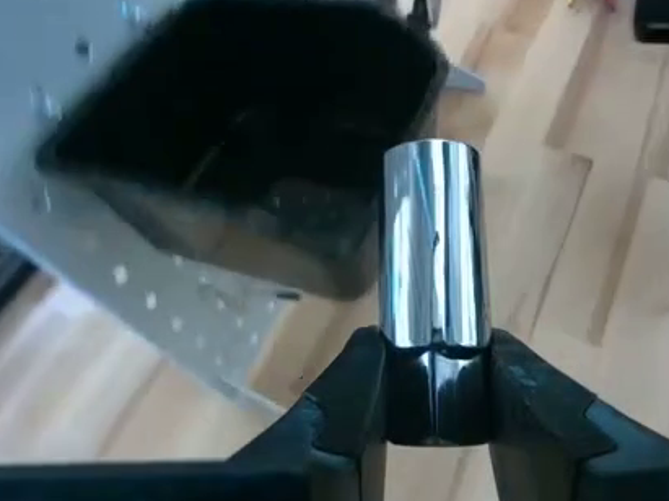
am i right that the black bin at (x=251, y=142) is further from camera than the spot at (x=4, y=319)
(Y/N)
N
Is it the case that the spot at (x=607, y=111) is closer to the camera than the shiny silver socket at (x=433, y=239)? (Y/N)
N
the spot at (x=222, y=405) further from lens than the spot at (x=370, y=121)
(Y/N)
Y
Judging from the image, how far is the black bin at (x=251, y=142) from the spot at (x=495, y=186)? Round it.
~24 centimeters
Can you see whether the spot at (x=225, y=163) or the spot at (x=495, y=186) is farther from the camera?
The spot at (x=495, y=186)
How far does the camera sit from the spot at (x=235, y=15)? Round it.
~21 centimeters
